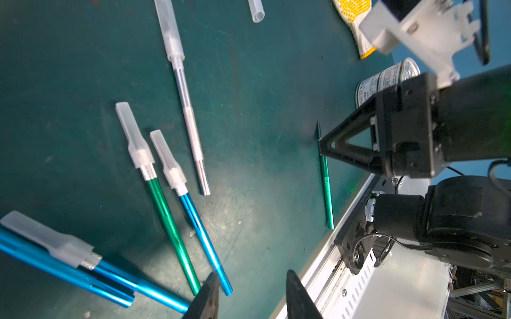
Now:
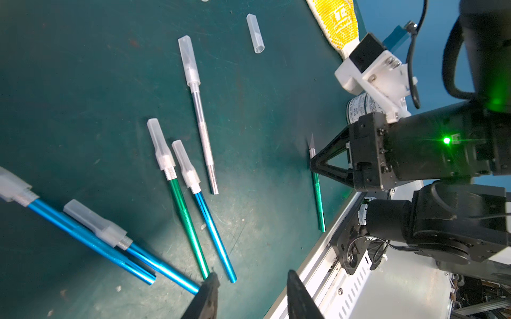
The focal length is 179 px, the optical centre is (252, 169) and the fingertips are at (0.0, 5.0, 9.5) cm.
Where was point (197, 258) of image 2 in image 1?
[185, 270]
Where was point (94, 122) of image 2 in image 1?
[41, 107]
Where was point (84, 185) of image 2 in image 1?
[31, 191]
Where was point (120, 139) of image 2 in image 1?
[80, 130]
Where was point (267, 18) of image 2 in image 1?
out of view
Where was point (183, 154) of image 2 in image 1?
[164, 148]
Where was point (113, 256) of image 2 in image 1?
[75, 278]
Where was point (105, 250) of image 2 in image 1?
[64, 271]
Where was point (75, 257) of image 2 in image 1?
[24, 282]
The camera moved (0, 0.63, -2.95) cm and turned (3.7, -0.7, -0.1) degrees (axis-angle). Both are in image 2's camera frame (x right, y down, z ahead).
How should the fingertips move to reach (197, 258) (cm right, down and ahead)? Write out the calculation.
Same point in image 1: (185, 270)
Lens distortion: small
With the camera's turn undone = (185, 270) rotated by (-3.7, 0.7, 0.1) degrees = (185, 285)
Disparity in y = 285 − 258 = 27 px
Pixels from centre = 285 − 169 = 116 px
Depth = (focal length × move down − pixels from centre × move ahead) / disparity = (179 × 0.63 − 116 × (-2.95)) / 27 = (112.77 − (-342.2)) / 27 = 454.97 / 27 = 16.9 cm
Right of the camera ≈ -5.2 cm
Down from the camera ≈ 7.8 cm
From the fingertips = (right, down, depth) − fingertips = (-5.2, 7.8, 16.9) − (0.0, 5.0, 9.5) = (-5.2, 2.8, 7.4) cm
Would the fingertips close on that exact spot? no
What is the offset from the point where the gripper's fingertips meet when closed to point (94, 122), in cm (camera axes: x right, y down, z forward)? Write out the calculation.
Same point in image 1: (41, 107)
Lens distortion: small
With the camera's turn undone = (41, 107) rotated by (-3.7, 0.7, 0.1) degrees = (50, 120)
Disparity in x = 50 − 94 = -44 px
Pixels from centre = 50 − 252 = -202 px
Depth = (focal length × move right − pixels from centre × move ahead) / disparity = (179 × 0 − (-202) × (-2.95)) / (-44) = (0 − 595.9) / (-44) = -595.9 / (-44) = 13.5 cm
Right of the camera ≈ -12.0 cm
Down from the camera ≈ -3.3 cm
From the fingertips = (right, down, depth) − fingertips = (-12.0, -3.3, 13.5) − (0.0, 5.0, 9.5) = (-12.0, -8.3, 4.0) cm
Would the fingertips close on that exact spot? no
